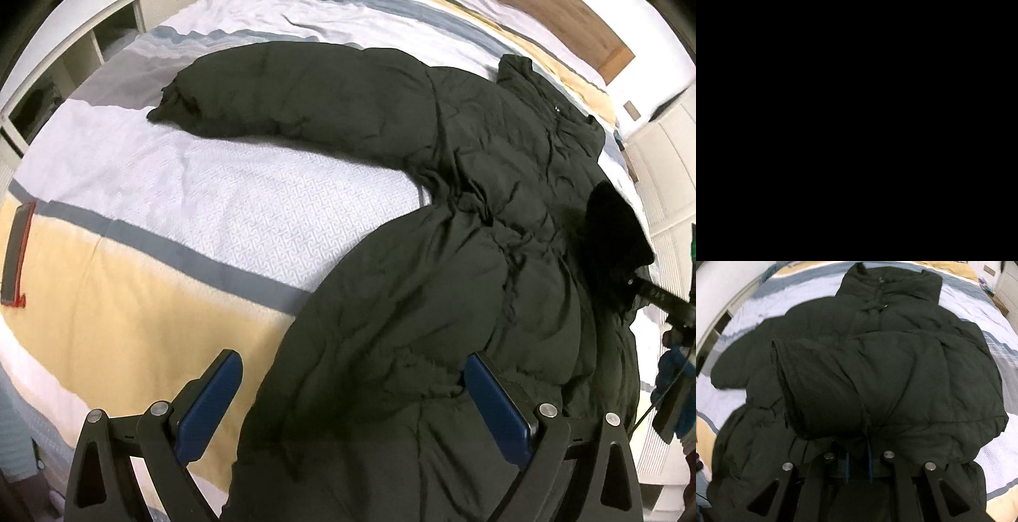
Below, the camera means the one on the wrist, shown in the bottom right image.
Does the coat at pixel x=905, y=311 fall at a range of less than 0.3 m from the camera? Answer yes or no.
Yes
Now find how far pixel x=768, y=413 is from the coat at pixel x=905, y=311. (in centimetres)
29.9 cm or so.
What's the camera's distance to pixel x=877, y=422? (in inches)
Around 5.0 in.
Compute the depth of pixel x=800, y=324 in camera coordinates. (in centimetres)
26.1 cm from the camera.
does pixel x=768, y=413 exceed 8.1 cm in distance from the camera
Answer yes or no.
Yes
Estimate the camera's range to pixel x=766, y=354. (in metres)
Roughly 0.235 m from the viewpoint.
